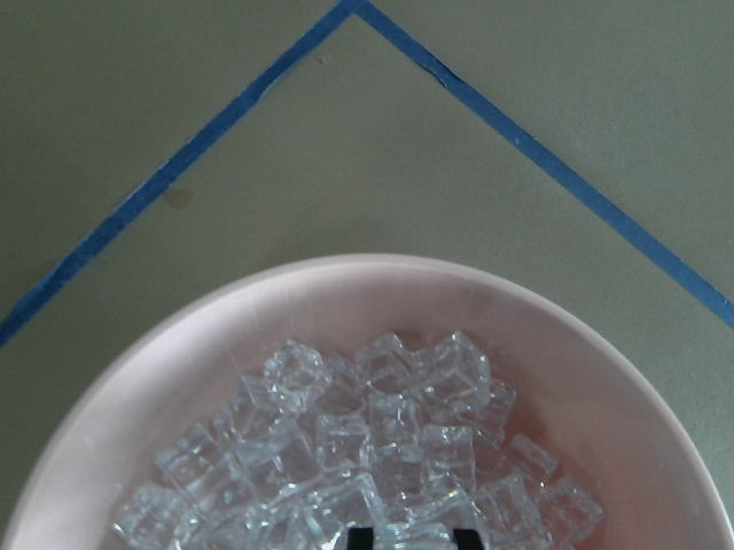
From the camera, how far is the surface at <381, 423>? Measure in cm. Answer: 19.8 cm.
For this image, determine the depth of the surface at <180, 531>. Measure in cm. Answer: 18.8 cm.
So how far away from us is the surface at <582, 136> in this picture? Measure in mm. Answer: 273 mm.
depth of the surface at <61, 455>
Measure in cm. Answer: 14.8 cm.
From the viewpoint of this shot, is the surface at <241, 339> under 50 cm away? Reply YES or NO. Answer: YES.
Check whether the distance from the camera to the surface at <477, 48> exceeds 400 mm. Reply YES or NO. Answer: NO.
